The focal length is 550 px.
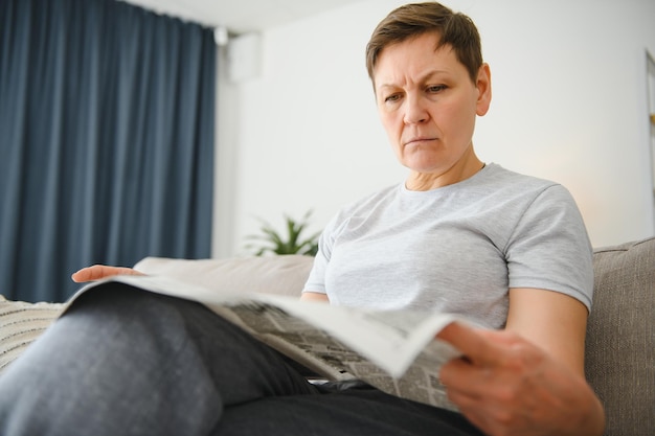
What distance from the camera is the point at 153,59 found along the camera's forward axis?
3719 mm

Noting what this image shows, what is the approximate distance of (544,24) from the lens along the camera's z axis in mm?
2748

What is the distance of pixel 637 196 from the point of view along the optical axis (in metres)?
2.44

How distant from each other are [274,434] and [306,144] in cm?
322

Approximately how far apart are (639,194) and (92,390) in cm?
253

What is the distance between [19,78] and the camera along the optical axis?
3.15 meters

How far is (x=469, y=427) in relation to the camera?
2.30 feet

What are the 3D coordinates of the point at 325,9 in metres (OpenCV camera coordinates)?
(-0.01, -1.37, 3.60)

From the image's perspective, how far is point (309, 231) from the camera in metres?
3.55

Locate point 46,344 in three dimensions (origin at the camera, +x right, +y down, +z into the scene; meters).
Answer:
(-0.28, 0.13, 0.54)

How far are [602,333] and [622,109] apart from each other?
1984 mm

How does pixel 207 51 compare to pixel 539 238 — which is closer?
pixel 539 238

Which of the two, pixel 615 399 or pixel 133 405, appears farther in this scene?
pixel 615 399

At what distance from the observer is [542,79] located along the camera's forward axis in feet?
8.98

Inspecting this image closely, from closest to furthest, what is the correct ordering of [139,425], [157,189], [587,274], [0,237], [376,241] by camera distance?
[139,425], [587,274], [376,241], [0,237], [157,189]

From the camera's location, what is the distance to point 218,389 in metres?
0.59

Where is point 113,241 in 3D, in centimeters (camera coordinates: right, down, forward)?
(-134, 14, 342)

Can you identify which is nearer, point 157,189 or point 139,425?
point 139,425

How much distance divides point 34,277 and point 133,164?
912 mm

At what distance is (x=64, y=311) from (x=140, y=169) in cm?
322

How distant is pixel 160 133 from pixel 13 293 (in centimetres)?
132

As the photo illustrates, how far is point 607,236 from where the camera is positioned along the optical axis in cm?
252

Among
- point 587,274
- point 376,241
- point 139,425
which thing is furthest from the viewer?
point 376,241
